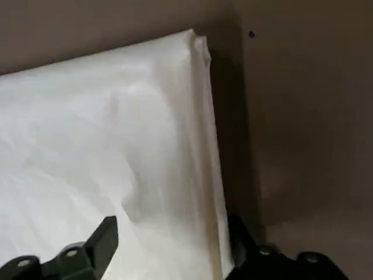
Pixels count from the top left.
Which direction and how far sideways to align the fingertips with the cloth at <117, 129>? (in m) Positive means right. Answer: -0.032
